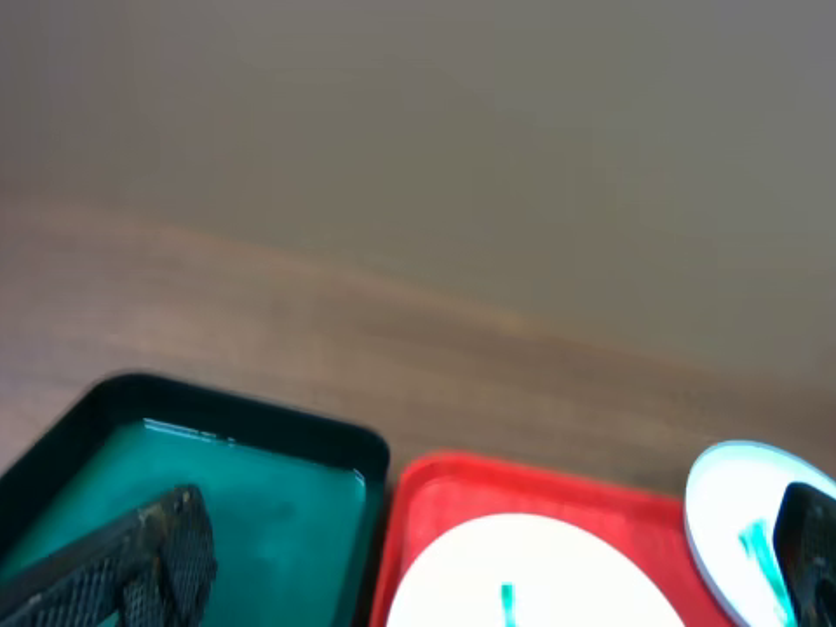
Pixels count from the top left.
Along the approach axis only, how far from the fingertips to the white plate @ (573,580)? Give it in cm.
18.1
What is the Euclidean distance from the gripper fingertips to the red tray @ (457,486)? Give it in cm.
32.7
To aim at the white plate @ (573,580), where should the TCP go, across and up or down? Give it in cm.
right: 5.1, down: 24.4
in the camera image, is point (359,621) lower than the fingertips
yes
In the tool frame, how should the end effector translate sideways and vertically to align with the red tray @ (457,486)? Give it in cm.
left: 2.8, down: 21.9
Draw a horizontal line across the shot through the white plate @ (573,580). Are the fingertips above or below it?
above
